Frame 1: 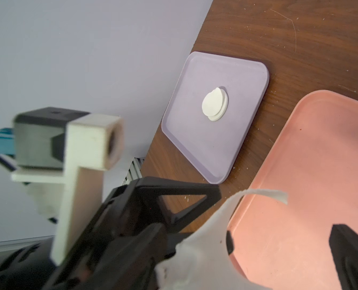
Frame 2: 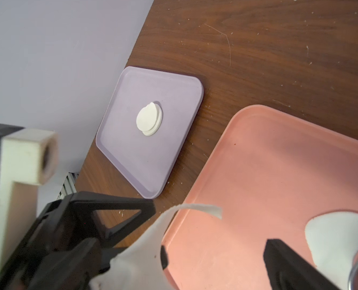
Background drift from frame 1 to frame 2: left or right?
Left

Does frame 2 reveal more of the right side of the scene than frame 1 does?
Yes

